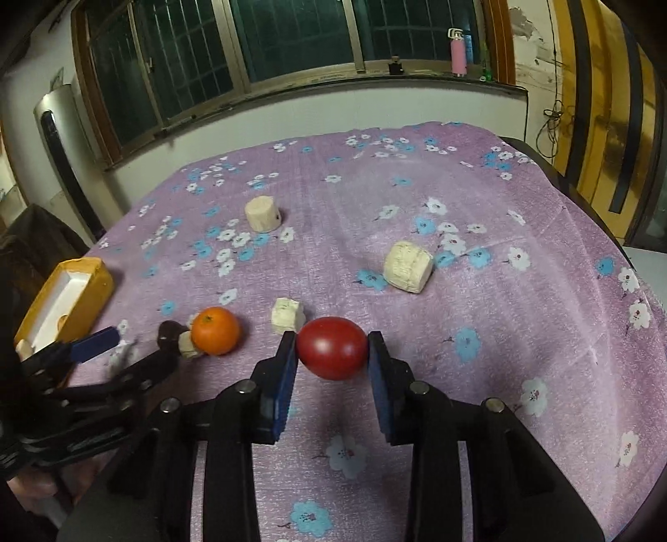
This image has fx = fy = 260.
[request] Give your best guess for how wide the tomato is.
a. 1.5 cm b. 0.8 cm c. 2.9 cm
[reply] c
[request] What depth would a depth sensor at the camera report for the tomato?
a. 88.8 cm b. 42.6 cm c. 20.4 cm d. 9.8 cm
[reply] d
